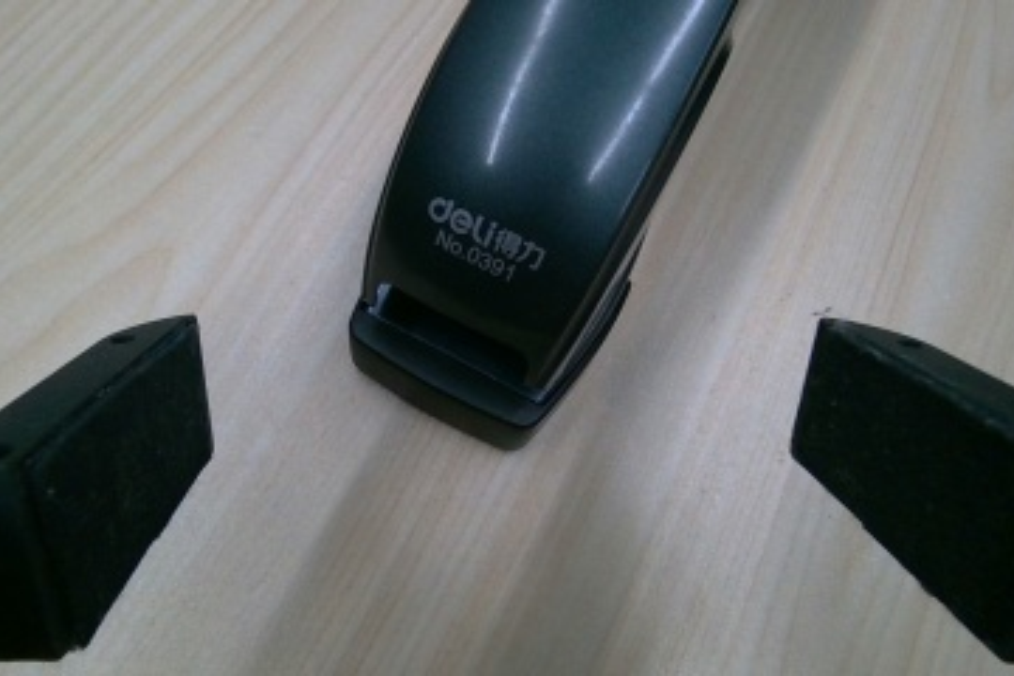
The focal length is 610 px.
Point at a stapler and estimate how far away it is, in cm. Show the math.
Pixel: (539, 184)
Edge pixels: (404, 134), (643, 234)
Size in the image = sqrt((643 - 404)**2 + (234 - 134)**2) = 259 px
Actual size ~ 4.3 cm
Distance = focal length * actual size / size in the image = 610 * 4.3 / 259 = 10.1 cm
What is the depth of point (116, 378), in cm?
7.1
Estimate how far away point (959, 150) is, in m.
0.171
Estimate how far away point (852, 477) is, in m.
0.083
